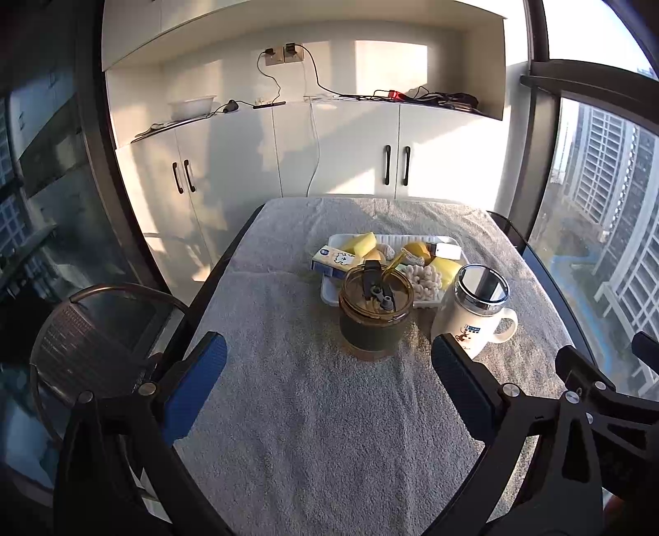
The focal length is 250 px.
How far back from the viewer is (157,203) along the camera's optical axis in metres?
0.901

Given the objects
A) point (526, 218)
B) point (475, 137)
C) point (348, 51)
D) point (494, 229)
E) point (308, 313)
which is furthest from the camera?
point (348, 51)

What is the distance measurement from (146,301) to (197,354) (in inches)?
56.74

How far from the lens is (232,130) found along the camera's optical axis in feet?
2.325

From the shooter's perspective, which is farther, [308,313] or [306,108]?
[306,108]

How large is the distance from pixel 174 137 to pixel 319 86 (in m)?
0.647

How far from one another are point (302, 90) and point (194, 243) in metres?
0.837

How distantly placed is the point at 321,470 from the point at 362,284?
0.228 meters

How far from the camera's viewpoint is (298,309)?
16.16 inches

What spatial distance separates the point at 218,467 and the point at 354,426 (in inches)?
6.92

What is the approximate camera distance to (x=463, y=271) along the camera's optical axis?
28.8cm

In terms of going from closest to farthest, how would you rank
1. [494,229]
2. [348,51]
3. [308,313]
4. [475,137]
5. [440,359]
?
[440,359] → [308,313] → [494,229] → [475,137] → [348,51]

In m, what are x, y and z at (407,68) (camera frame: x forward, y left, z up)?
(0.826, -0.349, 0.849)

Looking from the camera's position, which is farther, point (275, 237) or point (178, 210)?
point (178, 210)

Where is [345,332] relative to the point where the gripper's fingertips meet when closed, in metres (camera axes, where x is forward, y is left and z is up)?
(0.173, -0.023, -0.049)

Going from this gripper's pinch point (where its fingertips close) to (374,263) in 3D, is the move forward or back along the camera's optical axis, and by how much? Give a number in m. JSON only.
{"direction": "forward", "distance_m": 0.184}

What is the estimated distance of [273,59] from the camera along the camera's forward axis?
0.845 metres

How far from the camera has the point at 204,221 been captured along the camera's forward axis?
94.4 cm

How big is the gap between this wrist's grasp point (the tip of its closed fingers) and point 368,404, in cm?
21.0

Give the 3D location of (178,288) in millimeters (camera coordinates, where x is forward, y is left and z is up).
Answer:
(1248, 833, -138)

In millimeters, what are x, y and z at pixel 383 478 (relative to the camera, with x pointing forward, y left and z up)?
(201, -62, -236)

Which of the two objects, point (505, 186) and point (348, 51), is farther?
point (348, 51)

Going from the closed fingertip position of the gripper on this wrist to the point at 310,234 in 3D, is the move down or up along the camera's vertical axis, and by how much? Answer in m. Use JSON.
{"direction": "up", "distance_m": 0.102}

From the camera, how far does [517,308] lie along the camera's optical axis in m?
0.372

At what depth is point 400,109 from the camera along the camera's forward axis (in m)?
0.629

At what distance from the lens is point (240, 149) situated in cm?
75.1

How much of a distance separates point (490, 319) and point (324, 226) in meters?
0.443
